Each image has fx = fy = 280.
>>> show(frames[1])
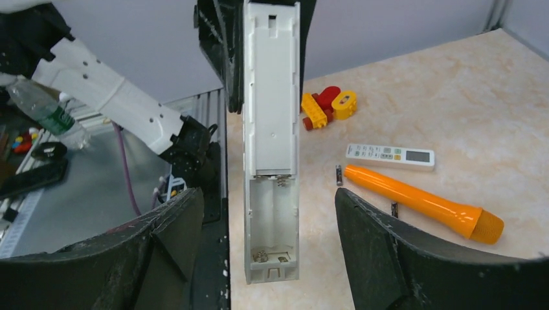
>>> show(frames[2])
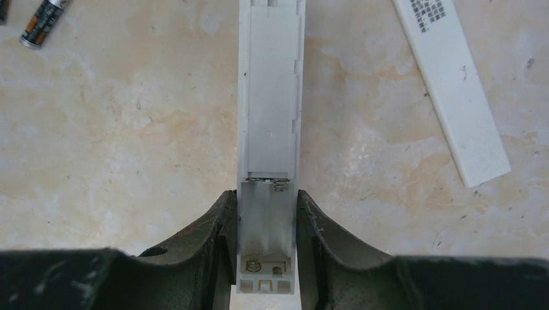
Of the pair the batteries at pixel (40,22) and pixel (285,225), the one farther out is the batteries at pixel (40,22).
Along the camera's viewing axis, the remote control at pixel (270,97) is 12 centimetres out.
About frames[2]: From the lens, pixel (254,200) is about 13 centimetres away.
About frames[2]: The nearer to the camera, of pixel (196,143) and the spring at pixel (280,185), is the spring at pixel (280,185).
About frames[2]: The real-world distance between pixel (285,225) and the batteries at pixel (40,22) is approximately 19 centimetres.
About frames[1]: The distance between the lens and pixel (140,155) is 68 centimetres.
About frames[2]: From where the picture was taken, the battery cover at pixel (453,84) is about 17 centimetres away.
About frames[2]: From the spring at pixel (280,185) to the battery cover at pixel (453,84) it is 13 centimetres.
